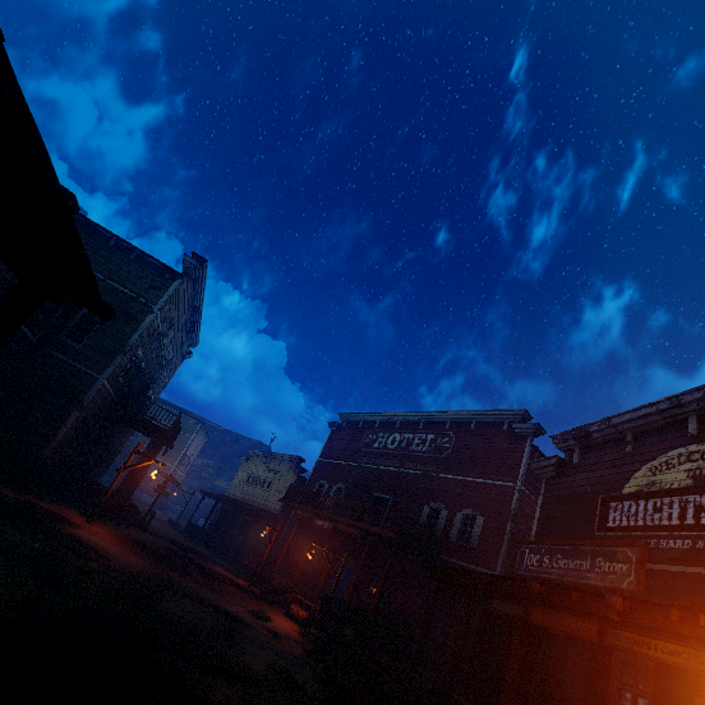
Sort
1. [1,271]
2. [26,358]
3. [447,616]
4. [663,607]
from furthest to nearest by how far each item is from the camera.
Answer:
[447,616]
[26,358]
[1,271]
[663,607]

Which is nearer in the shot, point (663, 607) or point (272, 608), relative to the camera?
point (663, 607)

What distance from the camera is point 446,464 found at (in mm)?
22425

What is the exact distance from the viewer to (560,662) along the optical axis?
11.4 metres

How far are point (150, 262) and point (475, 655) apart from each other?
20141 millimetres

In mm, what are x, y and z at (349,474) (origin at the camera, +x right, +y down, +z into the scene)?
(-278, 8336, 27316)

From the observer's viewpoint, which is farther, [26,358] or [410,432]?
[410,432]

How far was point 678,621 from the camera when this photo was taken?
5698 mm

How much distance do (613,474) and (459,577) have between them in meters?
5.00

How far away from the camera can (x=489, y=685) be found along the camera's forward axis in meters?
10.5

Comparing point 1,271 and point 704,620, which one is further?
point 1,271

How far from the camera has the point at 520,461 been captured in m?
19.6

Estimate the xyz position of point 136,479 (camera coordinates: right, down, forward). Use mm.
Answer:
(-12672, 7487, 22901)

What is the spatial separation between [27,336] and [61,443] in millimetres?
4629

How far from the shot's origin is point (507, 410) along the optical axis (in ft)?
70.7

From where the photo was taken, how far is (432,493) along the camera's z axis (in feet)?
71.5

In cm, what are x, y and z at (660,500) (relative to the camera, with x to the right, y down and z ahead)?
(686, 333, 939)

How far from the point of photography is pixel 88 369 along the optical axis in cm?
1692

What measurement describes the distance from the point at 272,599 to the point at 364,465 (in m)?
10.5

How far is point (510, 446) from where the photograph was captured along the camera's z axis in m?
20.5

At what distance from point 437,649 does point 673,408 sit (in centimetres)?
1351

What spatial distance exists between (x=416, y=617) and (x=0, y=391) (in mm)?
20014

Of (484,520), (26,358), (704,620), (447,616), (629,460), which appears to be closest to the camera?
(704,620)
